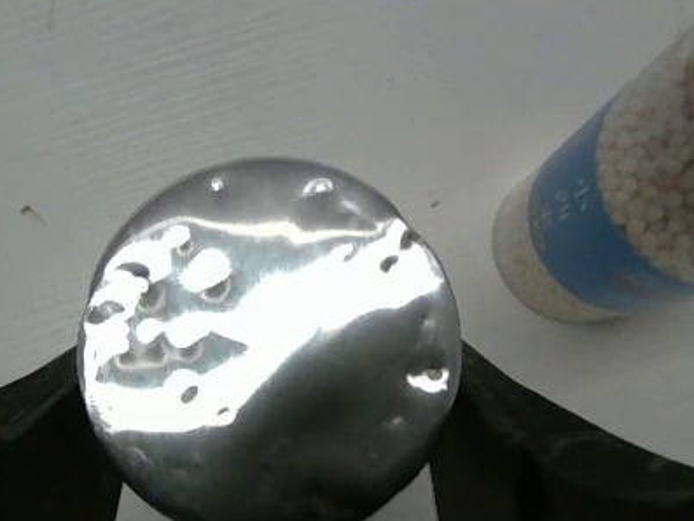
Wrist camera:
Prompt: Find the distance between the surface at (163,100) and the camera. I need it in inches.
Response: Somewhere near 10.3 inches.

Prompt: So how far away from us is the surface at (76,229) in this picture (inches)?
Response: It's 9.8 inches away.

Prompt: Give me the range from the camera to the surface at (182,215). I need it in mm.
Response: 102 millimetres, roughly.

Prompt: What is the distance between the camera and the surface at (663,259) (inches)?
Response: I'd say 6.5 inches.

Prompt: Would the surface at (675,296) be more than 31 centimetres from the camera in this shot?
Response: no

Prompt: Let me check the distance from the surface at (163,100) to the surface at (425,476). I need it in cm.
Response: About 17.0 centimetres apart.

